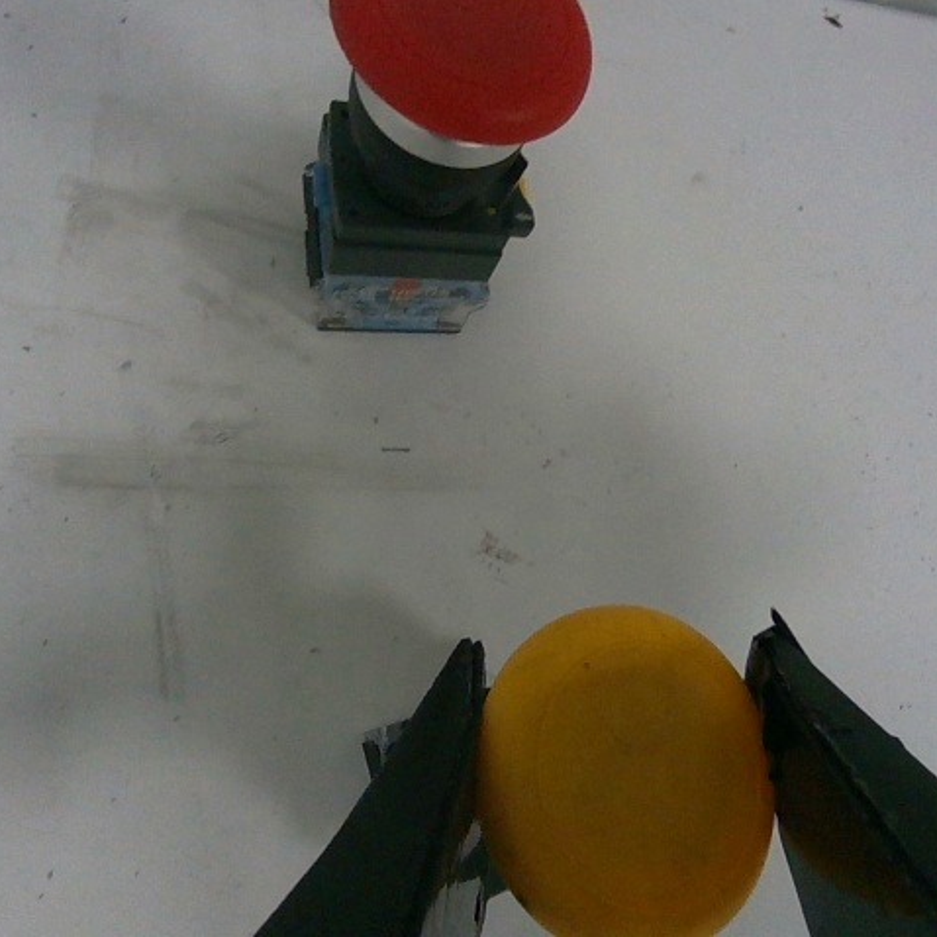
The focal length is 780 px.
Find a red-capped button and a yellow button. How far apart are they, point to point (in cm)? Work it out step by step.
Red-capped button: pixel (485, 69), depth ≈ 10.9 cm
Yellow button: pixel (624, 775), depth ≈ 8.3 cm
Difference in the image plane ≈ 9.0 cm
Depth difference = 10.9 − 8.3 = 2.6 cm
Straight-line distance = √(difference in the image plane² + depth difference²) = √(9.0² + 2.6²) = 9.4 cm
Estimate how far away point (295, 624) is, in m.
0.15
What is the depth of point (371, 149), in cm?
12.3
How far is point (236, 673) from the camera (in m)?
0.15
